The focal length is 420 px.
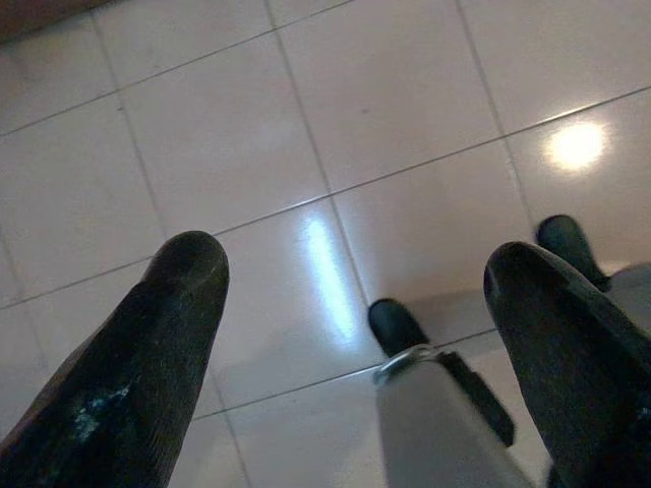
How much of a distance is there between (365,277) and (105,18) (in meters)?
0.631

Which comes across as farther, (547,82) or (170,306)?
(547,82)

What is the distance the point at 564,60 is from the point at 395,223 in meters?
0.358

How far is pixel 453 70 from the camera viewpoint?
639 millimetres

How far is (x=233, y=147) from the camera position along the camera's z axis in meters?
0.681

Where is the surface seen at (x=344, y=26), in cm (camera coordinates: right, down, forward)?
(2.5, -35.0, 65.5)

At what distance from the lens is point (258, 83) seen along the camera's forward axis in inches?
26.47

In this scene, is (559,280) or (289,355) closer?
(559,280)

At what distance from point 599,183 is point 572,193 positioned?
0.140 feet

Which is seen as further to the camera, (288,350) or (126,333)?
(288,350)

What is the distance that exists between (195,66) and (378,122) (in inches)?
12.69

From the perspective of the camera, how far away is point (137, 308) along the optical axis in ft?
0.226

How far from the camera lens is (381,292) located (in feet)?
2.173

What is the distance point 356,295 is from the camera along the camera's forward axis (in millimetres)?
667

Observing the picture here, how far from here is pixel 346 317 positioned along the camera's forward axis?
669 millimetres

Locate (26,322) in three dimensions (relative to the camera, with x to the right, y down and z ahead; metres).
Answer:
(-0.546, 0.143, 0.734)

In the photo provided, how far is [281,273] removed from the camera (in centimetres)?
67.8

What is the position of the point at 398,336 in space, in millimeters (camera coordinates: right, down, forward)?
(108, 143, 632)

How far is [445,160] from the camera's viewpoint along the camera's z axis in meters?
0.644

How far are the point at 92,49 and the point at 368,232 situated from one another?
576 millimetres

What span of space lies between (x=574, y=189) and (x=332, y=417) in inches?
20.80
